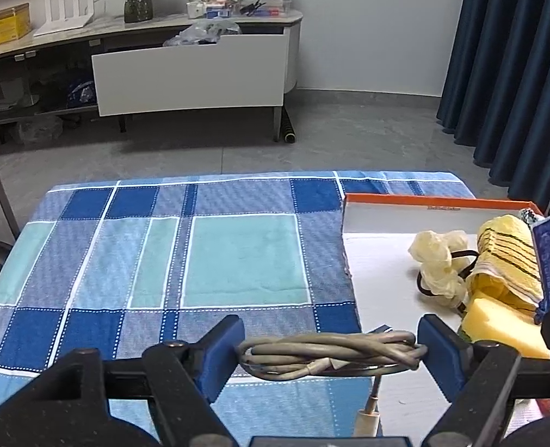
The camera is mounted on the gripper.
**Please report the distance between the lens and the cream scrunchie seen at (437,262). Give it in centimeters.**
About 31.0 cm.

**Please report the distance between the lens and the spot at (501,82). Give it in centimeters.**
About 118.0 cm.

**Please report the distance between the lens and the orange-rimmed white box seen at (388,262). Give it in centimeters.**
About 39.1 cm.

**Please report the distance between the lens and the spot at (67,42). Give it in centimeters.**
About 114.6 cm.

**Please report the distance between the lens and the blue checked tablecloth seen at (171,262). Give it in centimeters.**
About 39.5 cm.

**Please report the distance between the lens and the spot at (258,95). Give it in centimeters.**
About 123.5 cm.

